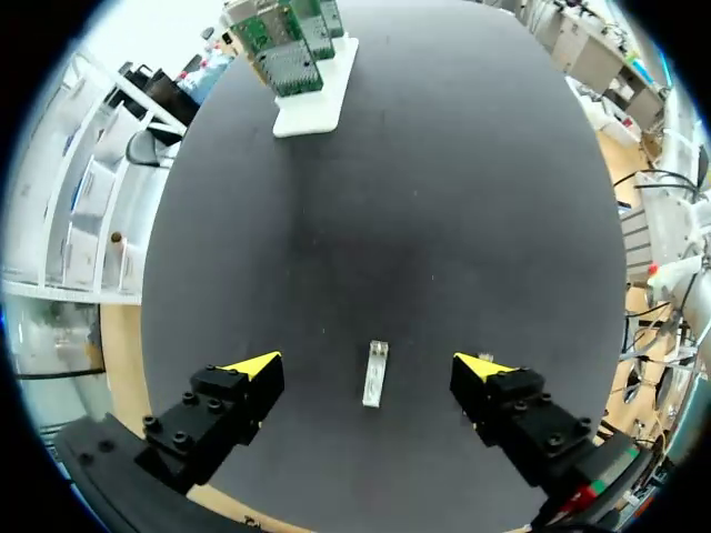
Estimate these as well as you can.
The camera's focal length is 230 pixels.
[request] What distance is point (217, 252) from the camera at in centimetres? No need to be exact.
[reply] about 22 centimetres
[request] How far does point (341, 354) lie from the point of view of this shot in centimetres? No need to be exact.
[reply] about 19 centimetres
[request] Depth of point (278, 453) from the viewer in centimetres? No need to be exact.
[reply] about 18 centimetres
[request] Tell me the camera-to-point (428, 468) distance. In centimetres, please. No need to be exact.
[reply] about 16 centimetres
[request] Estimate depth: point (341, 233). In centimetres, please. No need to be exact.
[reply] about 20 centimetres
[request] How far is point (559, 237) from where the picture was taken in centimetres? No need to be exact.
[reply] about 18 centimetres
